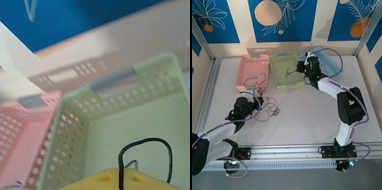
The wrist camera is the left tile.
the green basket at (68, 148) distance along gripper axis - 0.183 m
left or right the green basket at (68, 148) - Left
